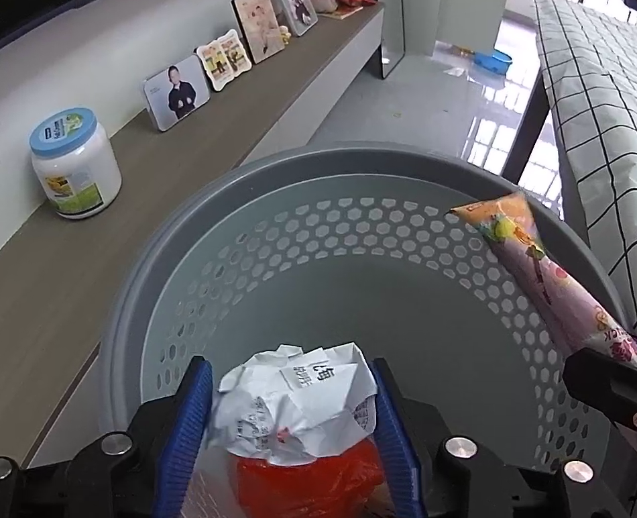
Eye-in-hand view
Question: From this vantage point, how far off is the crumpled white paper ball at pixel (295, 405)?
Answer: The z-distance from the camera to the crumpled white paper ball at pixel (295, 405) is 0.098 meters.

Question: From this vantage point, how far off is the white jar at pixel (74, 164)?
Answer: The z-distance from the camera to the white jar at pixel (74, 164) is 0.551 meters.

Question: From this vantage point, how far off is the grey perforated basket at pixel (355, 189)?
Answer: The z-distance from the camera to the grey perforated basket at pixel (355, 189) is 0.259 meters.

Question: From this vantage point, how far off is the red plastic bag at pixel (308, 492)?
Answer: The z-distance from the camera to the red plastic bag at pixel (308, 492) is 0.237 meters.

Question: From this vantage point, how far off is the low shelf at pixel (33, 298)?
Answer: The z-distance from the camera to the low shelf at pixel (33, 298) is 0.524 meters.

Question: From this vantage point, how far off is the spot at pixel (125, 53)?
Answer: The z-distance from the camera to the spot at pixel (125, 53) is 0.721 meters.

